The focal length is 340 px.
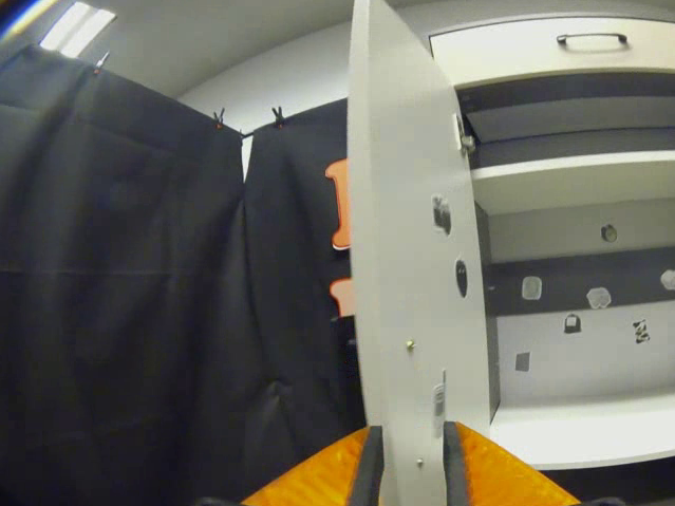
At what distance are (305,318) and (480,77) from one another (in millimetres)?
793

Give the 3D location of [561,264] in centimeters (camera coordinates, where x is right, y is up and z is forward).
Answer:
(36.8, -1.8, 47.1)

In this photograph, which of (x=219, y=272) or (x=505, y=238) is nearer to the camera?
(x=505, y=238)

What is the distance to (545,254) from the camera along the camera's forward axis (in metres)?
0.49

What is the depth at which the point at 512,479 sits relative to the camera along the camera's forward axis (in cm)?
7.9

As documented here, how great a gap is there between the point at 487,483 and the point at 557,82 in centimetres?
39.6

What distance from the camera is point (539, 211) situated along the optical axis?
1.611 feet

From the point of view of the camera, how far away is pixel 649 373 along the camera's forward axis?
0.36 meters

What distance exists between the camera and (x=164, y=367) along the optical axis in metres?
0.72

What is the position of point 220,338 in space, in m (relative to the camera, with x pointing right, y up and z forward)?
(-0.338, -0.260, 0.882)

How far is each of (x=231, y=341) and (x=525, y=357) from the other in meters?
0.74

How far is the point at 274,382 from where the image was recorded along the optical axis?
35.30 inches

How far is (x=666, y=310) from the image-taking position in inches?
14.03

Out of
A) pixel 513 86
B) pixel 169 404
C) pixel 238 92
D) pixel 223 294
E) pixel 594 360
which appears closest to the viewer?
pixel 513 86

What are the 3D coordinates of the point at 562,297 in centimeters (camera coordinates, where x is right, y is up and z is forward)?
(37.2, -8.2, 46.8)

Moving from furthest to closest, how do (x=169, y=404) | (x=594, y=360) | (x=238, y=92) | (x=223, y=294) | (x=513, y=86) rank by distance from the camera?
(x=238, y=92) → (x=223, y=294) → (x=169, y=404) → (x=594, y=360) → (x=513, y=86)

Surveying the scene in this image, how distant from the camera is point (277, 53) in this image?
1.73 meters

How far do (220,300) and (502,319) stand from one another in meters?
0.74

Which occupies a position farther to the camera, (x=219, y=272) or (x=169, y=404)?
(x=219, y=272)

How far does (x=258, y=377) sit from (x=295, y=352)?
0.460 feet

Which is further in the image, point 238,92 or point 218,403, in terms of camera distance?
point 238,92

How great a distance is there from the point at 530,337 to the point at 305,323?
60.1 centimetres

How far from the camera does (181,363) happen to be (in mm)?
761
